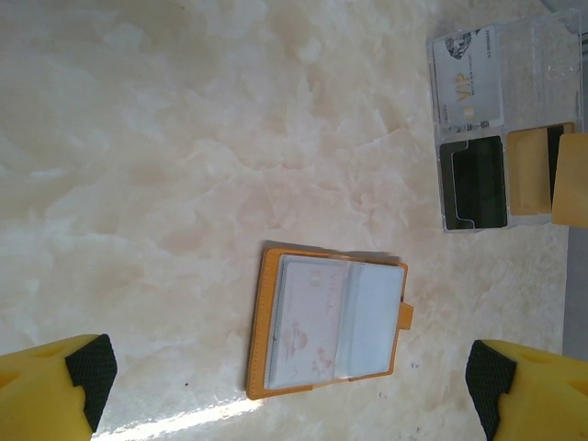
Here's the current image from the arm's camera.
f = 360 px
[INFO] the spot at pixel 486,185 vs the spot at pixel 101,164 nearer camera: The spot at pixel 101,164
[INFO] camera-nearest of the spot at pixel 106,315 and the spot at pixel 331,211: The spot at pixel 106,315
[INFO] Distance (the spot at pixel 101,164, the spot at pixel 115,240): 4.1 centimetres
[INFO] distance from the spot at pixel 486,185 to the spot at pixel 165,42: 31.4 centimetres
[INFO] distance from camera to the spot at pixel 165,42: 20.9 centimetres
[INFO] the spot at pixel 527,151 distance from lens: 35.7 centimetres
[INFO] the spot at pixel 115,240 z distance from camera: 19.6 centimetres
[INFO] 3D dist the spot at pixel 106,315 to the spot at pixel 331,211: 17.4 centimetres
